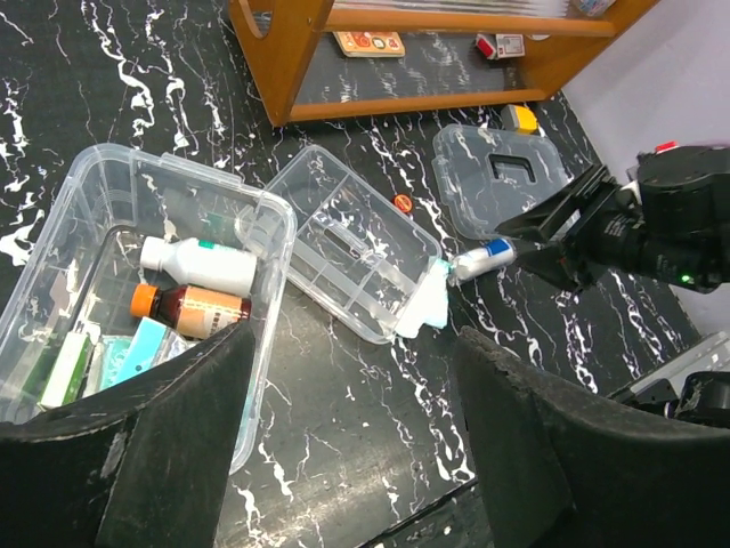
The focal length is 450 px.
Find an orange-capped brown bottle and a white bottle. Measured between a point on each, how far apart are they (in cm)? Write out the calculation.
Orange-capped brown bottle: pixel (196, 311), depth ≈ 38.3 cm
White bottle: pixel (209, 265), depth ≈ 40.3 cm
Difference across the image ≈ 4.0 cm
Depth difference = 40.3 - 38.3 = 2.0 cm
Distance = √(difference across the image² + depth difference²) = √(4.0² + 2.0²) = 4.5 cm
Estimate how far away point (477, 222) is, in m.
0.592
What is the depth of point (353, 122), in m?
0.586
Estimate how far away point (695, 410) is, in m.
0.485
